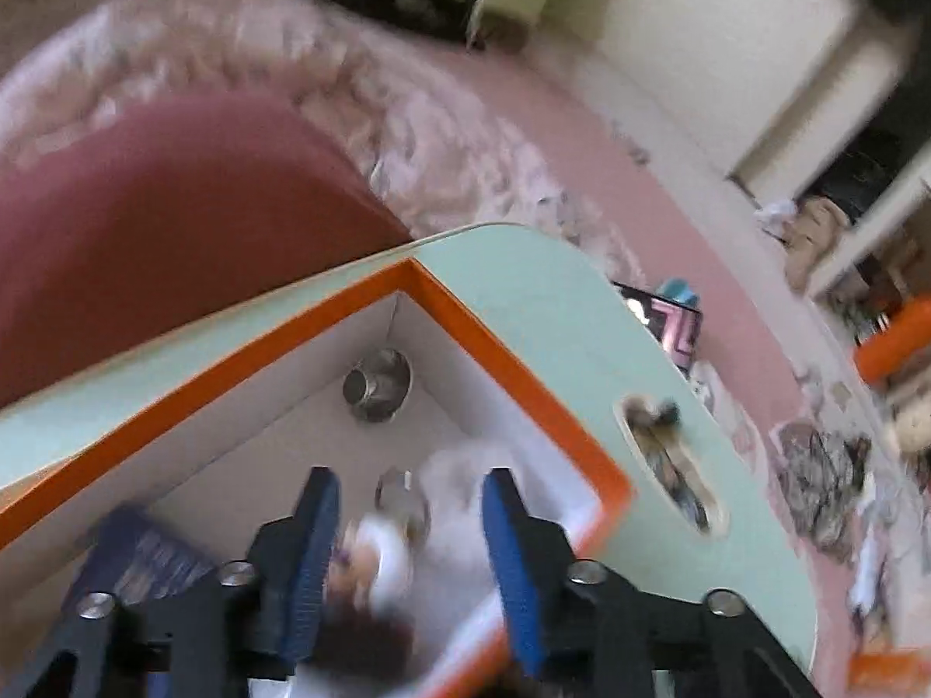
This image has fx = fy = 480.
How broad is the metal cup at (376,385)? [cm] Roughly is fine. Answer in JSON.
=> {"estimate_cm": 4}
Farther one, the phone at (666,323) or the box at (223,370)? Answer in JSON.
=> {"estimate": "phone"}
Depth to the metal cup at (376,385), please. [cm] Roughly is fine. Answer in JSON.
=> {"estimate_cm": 22}
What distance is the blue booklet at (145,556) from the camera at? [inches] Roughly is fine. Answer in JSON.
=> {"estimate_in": 6}
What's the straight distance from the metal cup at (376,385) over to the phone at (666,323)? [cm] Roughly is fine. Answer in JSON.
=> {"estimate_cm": 40}
